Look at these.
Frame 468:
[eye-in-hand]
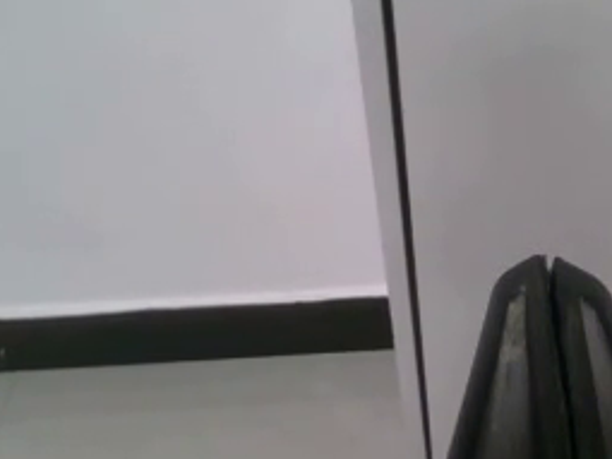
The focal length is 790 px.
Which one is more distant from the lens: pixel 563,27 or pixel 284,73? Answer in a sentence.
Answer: Pixel 284,73 sits farther back.
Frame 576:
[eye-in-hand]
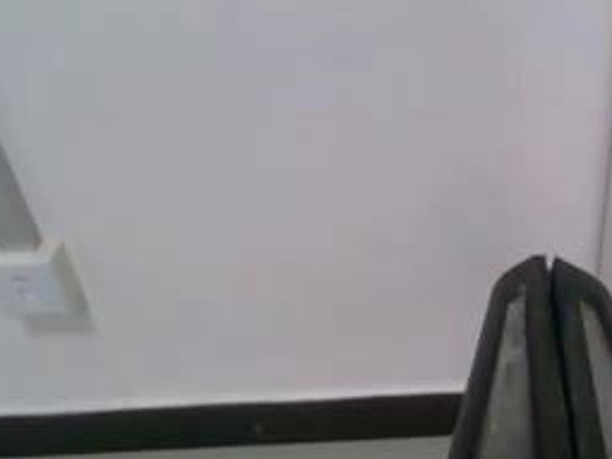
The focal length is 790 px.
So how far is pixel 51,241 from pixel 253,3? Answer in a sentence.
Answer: The distance is about 27.5 cm.
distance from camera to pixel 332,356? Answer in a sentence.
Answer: The camera is 77.5 cm from pixel 332,356.
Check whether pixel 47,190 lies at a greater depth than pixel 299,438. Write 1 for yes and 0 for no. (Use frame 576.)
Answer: 0
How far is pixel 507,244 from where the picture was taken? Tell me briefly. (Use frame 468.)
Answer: About 28.0 cm.
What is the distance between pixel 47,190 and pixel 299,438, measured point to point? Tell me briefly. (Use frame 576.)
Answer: ~33.6 cm
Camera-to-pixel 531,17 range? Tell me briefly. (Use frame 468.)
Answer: Approximately 22.3 cm.
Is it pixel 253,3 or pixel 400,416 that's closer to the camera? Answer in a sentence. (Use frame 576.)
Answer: The closer one is pixel 253,3.
